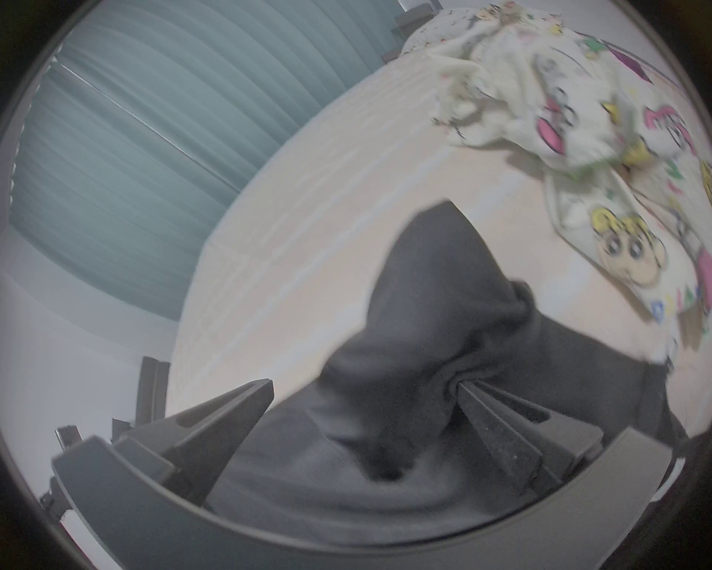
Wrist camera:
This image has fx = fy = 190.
What is the distance between the camera and the spot at 418,179?
Answer: It's 0.163 m away.
What is the distance between the camera and the spot at 297,283?
Answer: It's 0.202 m away.
What is the distance between the camera and the spot at 349,225?
Answer: It's 0.192 m away.
What is the distance between the camera and the spot at 191,397?
Answer: It's 0.288 m away.
What is the distance between the camera and the spot at 474,161?
Answer: It's 0.133 m away.
What is the distance between the camera and the spot at 280,142?
Answer: It's 1.013 m away.
What's the camera's distance to the spot at 376,109?
Answer: Around 0.309 m.
how far between the spot at 349,225 and the spot at 191,397
Answer: Best guess: 0.455 m.
